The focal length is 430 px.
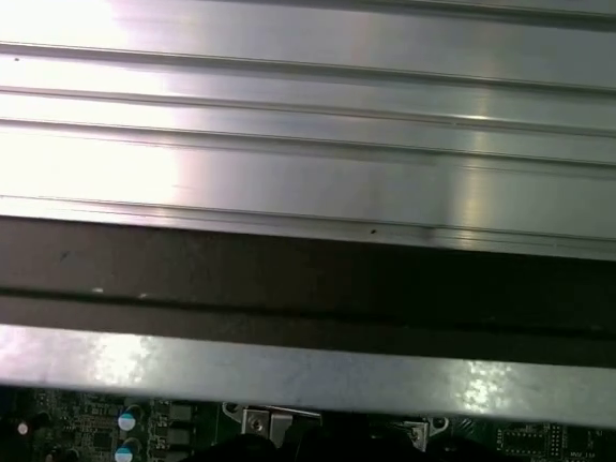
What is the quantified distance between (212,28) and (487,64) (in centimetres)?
14.1

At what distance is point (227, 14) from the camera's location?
215 mm

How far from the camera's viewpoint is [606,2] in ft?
0.713

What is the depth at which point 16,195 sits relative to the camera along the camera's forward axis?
215mm

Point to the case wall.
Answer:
[317,369]

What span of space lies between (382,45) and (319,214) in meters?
0.092

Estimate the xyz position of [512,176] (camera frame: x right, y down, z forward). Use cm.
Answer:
(10.7, -2.8, 21.9)

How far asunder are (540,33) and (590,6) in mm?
30

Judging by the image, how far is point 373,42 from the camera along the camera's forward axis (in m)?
0.217

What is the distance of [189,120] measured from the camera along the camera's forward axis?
0.218 metres

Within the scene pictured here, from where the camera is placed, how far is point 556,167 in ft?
0.720

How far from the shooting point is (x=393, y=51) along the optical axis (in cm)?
21.7

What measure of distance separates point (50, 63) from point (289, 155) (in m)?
0.130

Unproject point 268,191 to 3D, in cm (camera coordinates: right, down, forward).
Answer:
(-2.0, -2.0, 21.9)

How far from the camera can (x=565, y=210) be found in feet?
0.708
